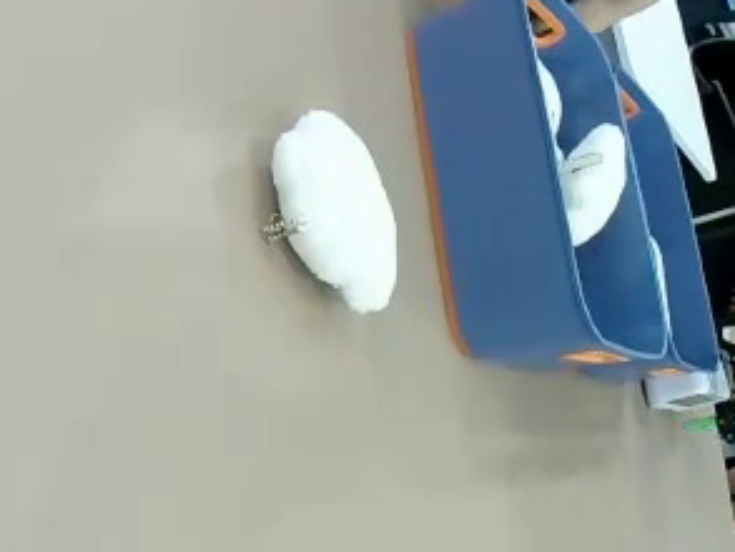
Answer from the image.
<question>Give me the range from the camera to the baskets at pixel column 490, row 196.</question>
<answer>59 cm from the camera.</answer>
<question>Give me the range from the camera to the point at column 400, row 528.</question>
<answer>54 cm from the camera.</answer>
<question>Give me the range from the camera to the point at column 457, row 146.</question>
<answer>62 cm from the camera.</answer>
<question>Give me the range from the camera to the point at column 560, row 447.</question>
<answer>75 cm from the camera.</answer>
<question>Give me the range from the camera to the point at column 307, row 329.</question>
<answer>50 cm from the camera.</answer>
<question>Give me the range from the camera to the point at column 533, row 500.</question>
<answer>69 cm from the camera.</answer>
